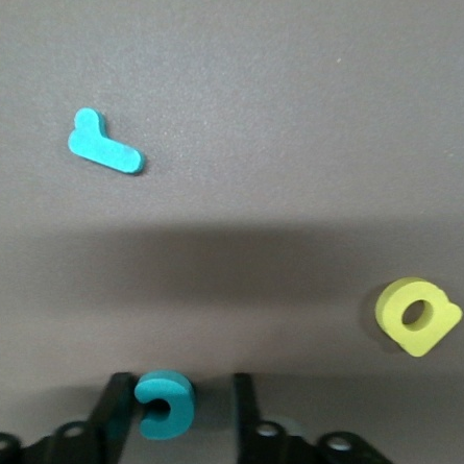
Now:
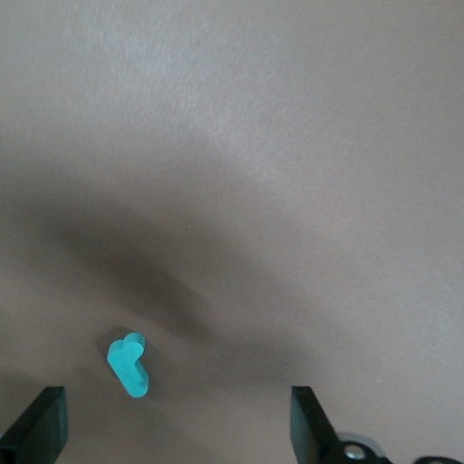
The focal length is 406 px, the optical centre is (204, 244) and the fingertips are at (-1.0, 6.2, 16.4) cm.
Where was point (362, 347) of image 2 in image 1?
out of view
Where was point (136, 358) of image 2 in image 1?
[96, 125]
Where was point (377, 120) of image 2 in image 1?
out of view
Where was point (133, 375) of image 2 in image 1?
[111, 148]
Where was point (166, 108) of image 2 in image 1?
out of view
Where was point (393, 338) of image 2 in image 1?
out of view
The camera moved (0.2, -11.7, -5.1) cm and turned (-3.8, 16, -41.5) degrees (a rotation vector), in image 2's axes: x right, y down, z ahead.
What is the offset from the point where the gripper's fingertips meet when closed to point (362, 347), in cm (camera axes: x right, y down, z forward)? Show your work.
Match in image 1: out of view, so can't triangulate
Depth by eye ≈ 18.9 cm
Right of the camera = (x − centre x) × depth ÷ focal length = (362 − 204) × 18.9 ÷ 406 = 7.4 cm
Down from the camera = (y − centre y) × depth ÷ focal length = (347 − 244) × 18.9 ÷ 406 = 4.8 cm
Offset = (right, down, depth) − fingertips = (7.4, 4.8, 18.9) − (-1.0, 6.2, 16.4) = (8.4, -1.4, 2.5) cm
If I closed now, would that point be between the fingertips? no
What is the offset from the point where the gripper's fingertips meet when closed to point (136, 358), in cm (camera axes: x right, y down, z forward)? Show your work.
Match in image 1: (96, 125)
Lens distortion: small
Corrected for the turn = (96, 125) rotated by (3.8, -16, 41.5) degrees = (102, -3)
Parallax in y = -3 − 358 = -361 px
Pixels from centre = -3 − 244 = -247 px
Depth = (focal length × move down − pixels from centre × move ahead) ÷ parallax = (406 × (-11.7) − (-247) × (-5.1)) ÷ (-361) = (-4750.2 − 1259.7) ÷ (-361) = -6009.9 ÷ (-361) = 16.6 cm
Right of the camera = (x − centre x) × depth ÷ focal length = (136 − 204) × 16.6 ÷ 406 = -2.8 cm
Down from the camera = (y − centre y) × depth ÷ focal length = (358 − 244) × 16.6 ÷ 406 = 4.7 cm
Offset = (right, down, depth) − fingertips = (-2.8, 4.7, 16.6) − (-1.0, 6.2, 16.4) = (-1.8, -1.5, 0.2) cm
If I closed now, would that point be between the fingertips? maybe
